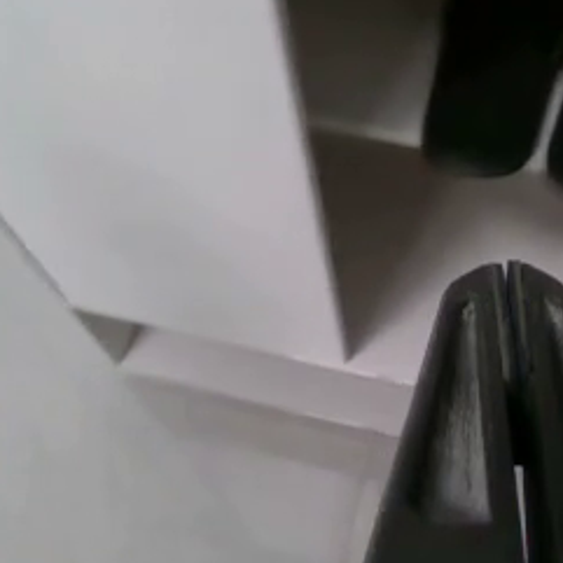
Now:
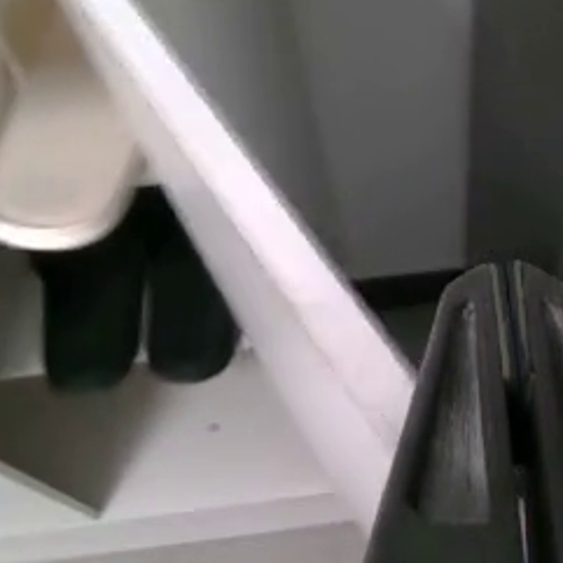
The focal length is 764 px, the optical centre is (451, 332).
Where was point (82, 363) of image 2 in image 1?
[462, 140]
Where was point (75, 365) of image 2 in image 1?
[459, 139]
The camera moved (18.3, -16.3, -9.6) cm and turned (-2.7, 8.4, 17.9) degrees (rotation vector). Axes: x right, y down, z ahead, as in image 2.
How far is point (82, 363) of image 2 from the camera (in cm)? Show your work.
Match in image 1: (462, 140)
Lens distortion: small
Without the rotation = (462, 140) rotated by (2.7, -8.4, -17.9) degrees = (283, 122)
Shift in y = 122 - 363 = -241 px
Pixels from centre = 122 - 332 = -210 px
Depth = (focal length · move down - pixels from centre · move ahead) / shift = (764 · (-16.3) - (-210) · (-9.6)) / (-241) = (-12453.2 - 2016) / (-241) = -14469.2 / (-241) = 60.0 cm
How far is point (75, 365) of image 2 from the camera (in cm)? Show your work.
Match in image 1: (459, 139)
Lens distortion: small
Without the rotation = (459, 139) rotated by (2.7, -8.4, -17.9) degrees = (280, 122)
Shift in y = 122 - 365 = -243 px
Pixels from centre = 122 - 332 = -210 px
Depth = (focal length · move down - pixels from centre · move ahead) / shift = (764 · (-16.3) - (-210) · (-9.6)) / (-243) = (-12453.2 - 2016) / (-243) = -14469.2 / (-243) = 59.5 cm
